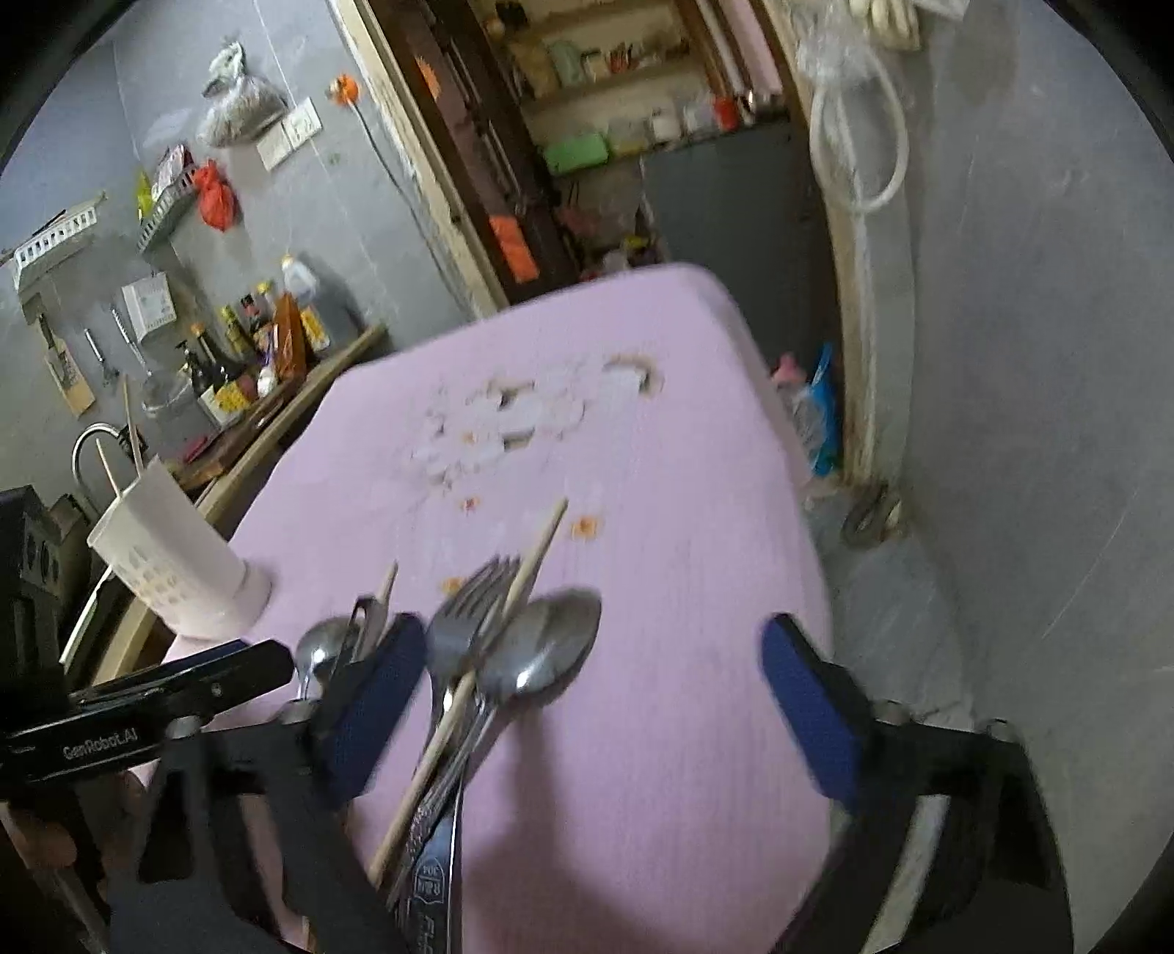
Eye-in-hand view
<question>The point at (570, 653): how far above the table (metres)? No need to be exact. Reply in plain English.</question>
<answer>Its height is 0.00 m.</answer>
